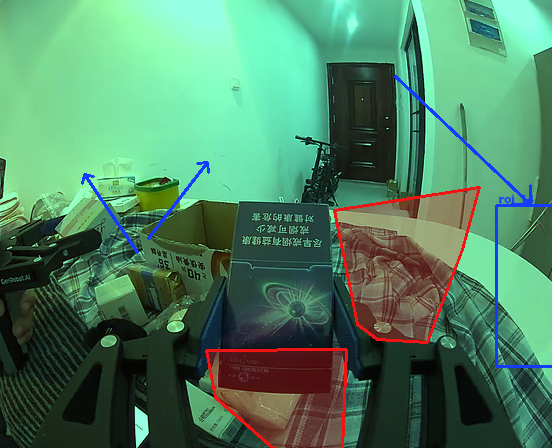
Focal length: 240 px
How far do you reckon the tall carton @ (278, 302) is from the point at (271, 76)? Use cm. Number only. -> 210.6
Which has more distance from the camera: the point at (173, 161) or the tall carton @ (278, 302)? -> point at (173, 161)
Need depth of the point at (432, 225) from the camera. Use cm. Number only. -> 47.8
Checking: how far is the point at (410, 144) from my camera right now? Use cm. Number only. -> 257.7
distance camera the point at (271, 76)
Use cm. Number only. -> 174.8
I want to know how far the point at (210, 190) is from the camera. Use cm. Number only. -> 129.8
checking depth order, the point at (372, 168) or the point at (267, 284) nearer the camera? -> point at (267, 284)
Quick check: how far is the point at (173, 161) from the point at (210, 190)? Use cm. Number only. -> 32.1
